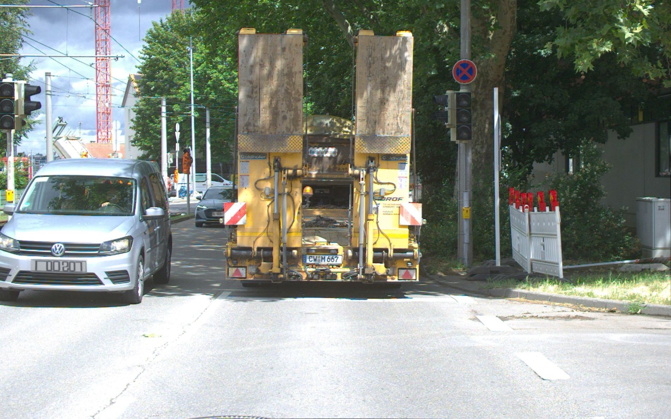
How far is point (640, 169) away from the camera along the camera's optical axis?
119ft

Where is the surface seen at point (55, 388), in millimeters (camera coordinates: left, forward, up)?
(2023, 8702, -1326)

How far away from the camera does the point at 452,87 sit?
2432cm

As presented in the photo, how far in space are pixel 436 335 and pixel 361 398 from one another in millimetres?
3436

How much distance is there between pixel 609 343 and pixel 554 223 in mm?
6241

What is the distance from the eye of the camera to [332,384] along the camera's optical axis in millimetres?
9148

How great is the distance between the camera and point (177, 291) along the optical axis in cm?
1633

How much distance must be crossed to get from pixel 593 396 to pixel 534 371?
1.21 m

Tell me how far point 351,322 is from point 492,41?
31.6 ft

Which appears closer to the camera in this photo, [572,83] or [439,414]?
[439,414]

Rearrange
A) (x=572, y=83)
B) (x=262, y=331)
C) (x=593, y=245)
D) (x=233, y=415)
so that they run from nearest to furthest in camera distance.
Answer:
(x=233, y=415) < (x=262, y=331) < (x=593, y=245) < (x=572, y=83)

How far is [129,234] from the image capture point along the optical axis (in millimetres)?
14751

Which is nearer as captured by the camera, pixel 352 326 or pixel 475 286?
pixel 352 326

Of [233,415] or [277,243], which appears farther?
[277,243]

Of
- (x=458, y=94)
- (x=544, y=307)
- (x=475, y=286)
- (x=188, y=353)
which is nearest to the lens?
(x=188, y=353)

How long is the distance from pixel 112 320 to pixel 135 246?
220 cm

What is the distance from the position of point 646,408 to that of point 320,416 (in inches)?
87.6

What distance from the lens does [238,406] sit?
26.8 feet

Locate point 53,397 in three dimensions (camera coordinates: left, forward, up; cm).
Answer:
(195, 834, -133)

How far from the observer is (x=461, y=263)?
66.6 feet

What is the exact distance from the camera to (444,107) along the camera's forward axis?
24.4 m

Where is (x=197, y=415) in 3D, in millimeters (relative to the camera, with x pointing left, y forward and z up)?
(879, 7737, -1353)

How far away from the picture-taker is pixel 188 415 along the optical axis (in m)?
7.77
